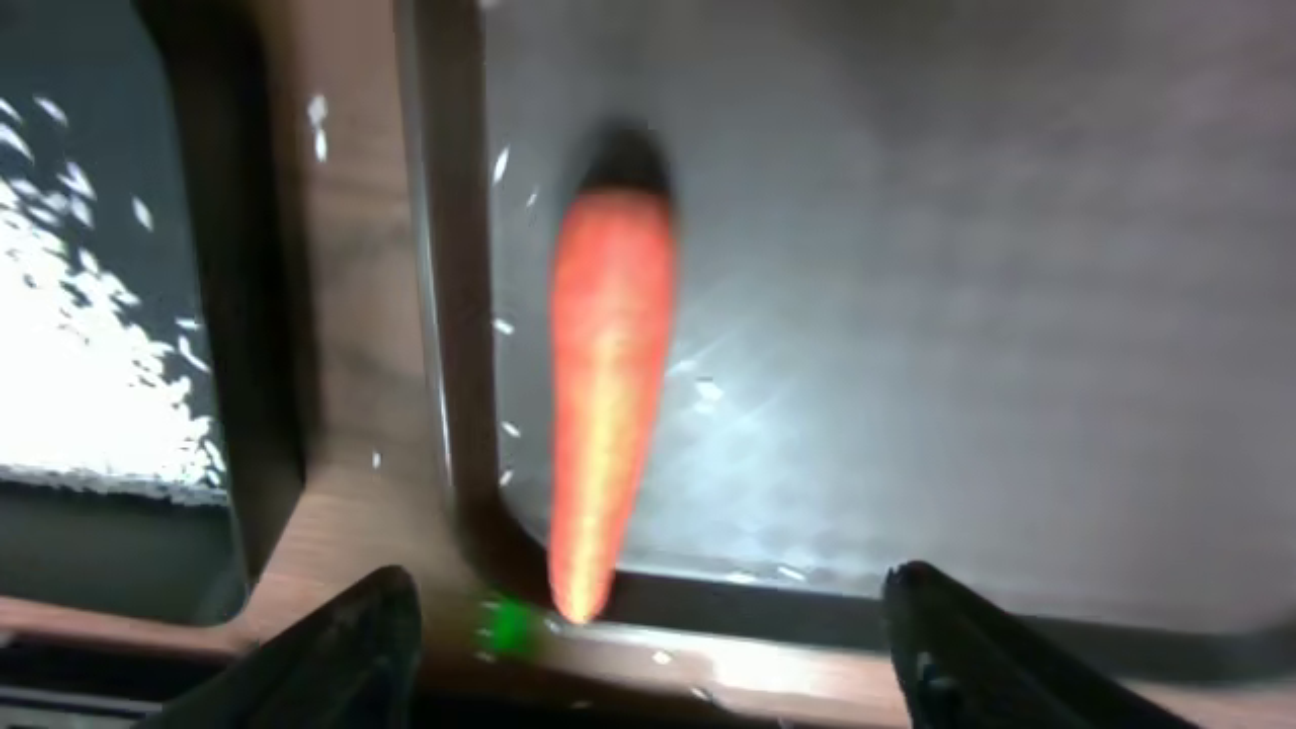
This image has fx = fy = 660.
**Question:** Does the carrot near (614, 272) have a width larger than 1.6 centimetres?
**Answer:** yes

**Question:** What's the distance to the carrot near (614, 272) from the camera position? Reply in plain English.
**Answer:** The camera is separated from the carrot near (614, 272) by 15.3 centimetres.

